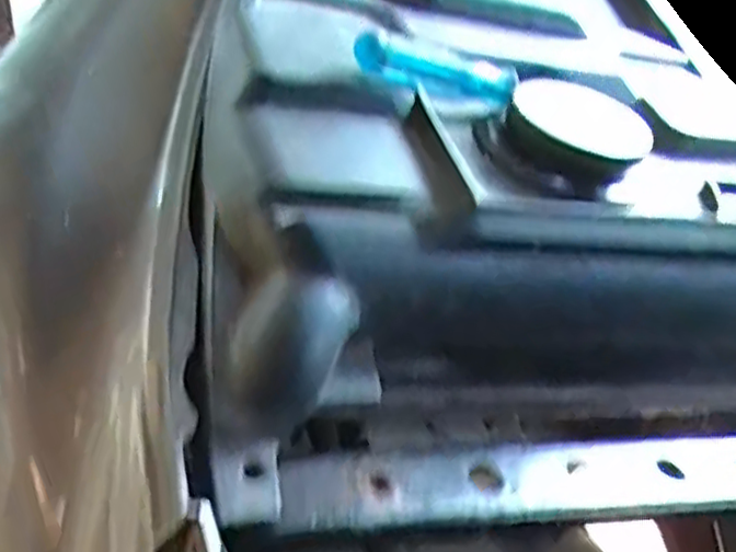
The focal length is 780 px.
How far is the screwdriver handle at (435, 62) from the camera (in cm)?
29.6
